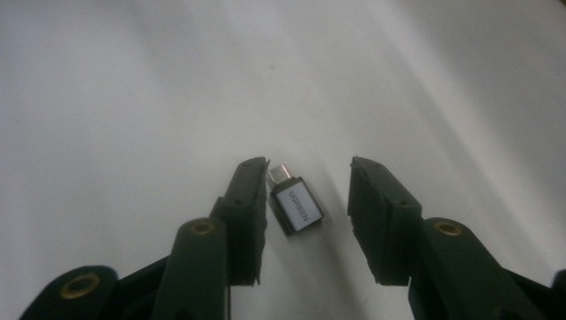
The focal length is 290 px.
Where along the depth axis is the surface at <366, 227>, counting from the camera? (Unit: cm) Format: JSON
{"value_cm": 8.2}

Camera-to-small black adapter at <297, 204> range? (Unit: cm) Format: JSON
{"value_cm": 11.1}

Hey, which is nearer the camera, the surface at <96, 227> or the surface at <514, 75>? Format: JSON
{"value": "surface at <96, 227>"}

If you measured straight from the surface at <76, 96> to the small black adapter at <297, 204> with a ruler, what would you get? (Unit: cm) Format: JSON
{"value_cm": 11.0}

